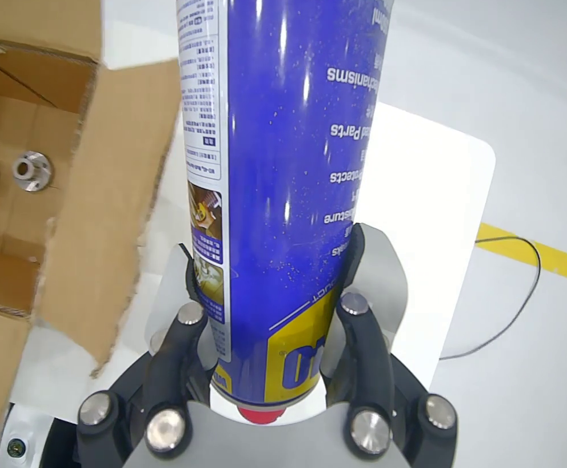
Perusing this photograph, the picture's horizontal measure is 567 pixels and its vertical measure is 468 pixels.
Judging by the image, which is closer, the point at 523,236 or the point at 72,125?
the point at 72,125

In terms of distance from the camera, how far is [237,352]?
0.331 feet

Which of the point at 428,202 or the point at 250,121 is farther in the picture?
the point at 428,202

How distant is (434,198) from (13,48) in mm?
531

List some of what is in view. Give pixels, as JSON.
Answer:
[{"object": "cable", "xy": [530, 294]}]

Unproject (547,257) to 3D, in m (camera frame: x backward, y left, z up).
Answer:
(-1.100, -1.090, -0.104)

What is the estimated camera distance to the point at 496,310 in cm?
107.1

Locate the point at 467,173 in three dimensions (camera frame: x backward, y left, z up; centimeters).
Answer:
(-42.7, -28.7, 9.2)

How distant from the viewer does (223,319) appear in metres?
0.097

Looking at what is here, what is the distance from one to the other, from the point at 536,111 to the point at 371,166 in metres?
1.226

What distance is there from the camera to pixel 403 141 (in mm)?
418

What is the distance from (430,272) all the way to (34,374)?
1.989 feet

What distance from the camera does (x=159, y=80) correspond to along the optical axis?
20.0 cm

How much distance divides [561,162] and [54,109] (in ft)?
5.507

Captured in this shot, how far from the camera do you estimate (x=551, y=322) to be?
3.587 ft

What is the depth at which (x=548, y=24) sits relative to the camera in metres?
1.112

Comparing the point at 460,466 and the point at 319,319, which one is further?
the point at 460,466

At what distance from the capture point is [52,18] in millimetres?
213
